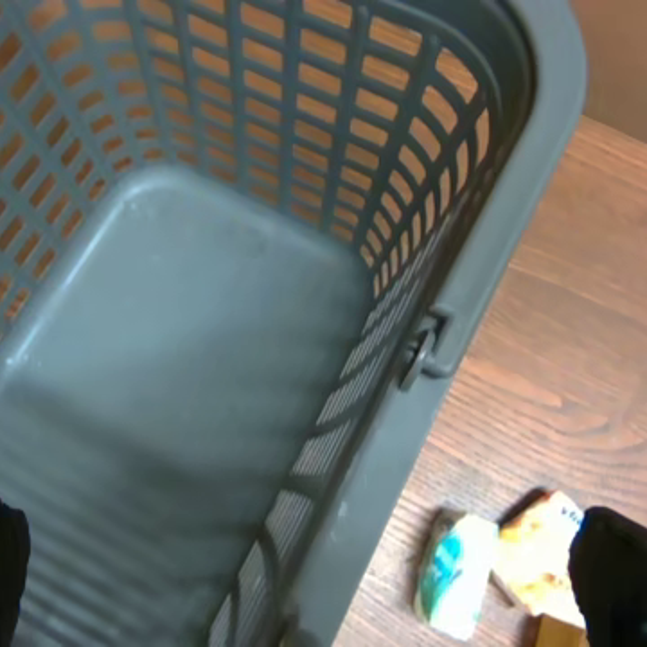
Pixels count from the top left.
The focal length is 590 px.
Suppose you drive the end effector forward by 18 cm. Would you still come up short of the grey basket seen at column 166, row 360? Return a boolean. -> true
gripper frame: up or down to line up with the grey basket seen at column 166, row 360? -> down
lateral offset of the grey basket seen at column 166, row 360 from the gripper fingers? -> left 9.9 cm
